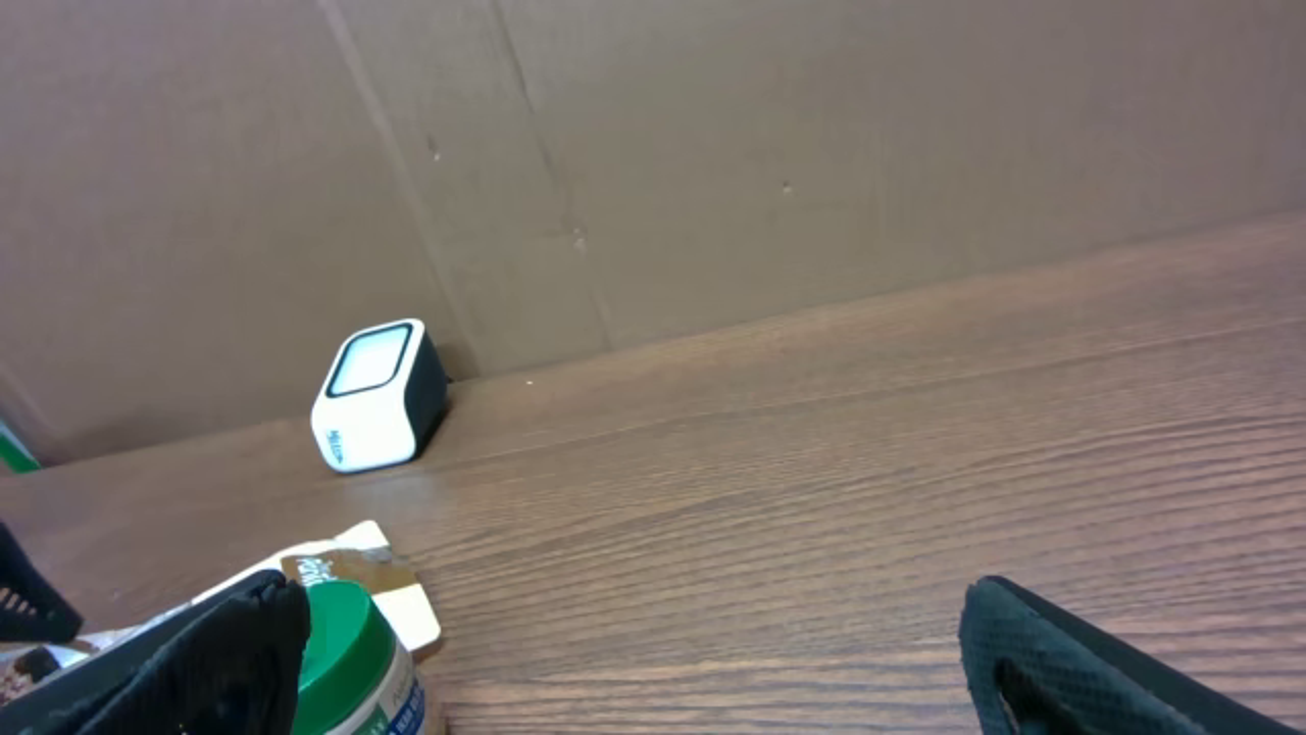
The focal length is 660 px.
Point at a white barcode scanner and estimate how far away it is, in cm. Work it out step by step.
Position in the image: (378, 407)
Edges: (312, 413), (445, 380)
Size in the image = √((445 - 312)² + (413 - 380)²) = 137 px
True size ≈ 11.8 cm
Distance = focal length × true size / size in the image = 660 × 11.8 / 137 = 56.8 cm
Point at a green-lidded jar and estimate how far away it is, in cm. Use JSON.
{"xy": [360, 691], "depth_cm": 25.3}
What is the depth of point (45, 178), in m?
0.675
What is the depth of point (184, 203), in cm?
66.4
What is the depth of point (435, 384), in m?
0.620
